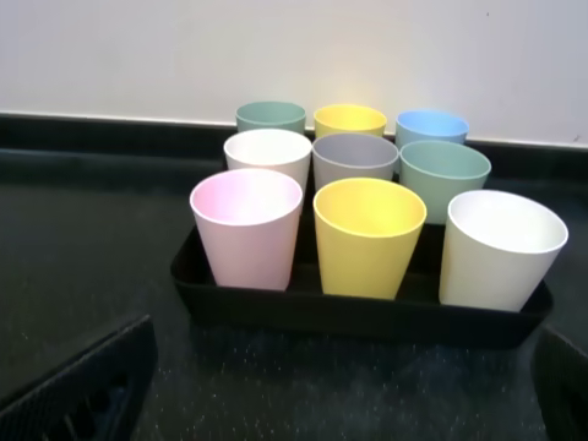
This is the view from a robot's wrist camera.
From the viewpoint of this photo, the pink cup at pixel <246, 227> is 24.6cm away.
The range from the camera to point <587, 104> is 42.6cm.
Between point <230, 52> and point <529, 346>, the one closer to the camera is point <529, 346>.
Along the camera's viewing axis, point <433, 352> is 27.0cm out.
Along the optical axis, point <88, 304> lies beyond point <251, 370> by 5.3cm.
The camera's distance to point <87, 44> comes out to 46.9cm.
